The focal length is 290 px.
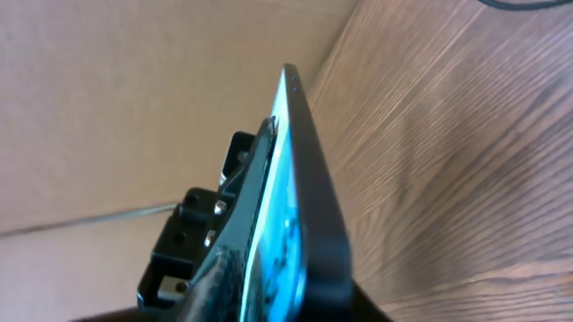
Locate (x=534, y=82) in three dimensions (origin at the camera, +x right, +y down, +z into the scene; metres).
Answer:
(0.217, -0.067, 0.249)

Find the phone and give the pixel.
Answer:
(286,224)

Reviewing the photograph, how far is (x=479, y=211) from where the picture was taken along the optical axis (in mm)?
301

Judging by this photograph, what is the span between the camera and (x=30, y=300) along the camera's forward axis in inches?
24.34

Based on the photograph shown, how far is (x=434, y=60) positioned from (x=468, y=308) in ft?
0.920

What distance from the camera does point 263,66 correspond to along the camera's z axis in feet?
1.532

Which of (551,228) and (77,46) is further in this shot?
(77,46)

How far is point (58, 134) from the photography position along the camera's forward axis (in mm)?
434

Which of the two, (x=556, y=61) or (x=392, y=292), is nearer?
(x=556, y=61)

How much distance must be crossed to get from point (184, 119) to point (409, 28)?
37.2cm

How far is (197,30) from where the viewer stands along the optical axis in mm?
372

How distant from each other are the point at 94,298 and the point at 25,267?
156 millimetres

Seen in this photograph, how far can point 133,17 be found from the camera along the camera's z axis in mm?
329

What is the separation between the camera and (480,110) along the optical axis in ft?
0.948

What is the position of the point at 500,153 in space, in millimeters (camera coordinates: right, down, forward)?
(209, -6, 278)

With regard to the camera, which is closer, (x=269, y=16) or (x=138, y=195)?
(x=269, y=16)

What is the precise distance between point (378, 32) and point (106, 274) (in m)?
0.775

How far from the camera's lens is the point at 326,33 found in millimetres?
454
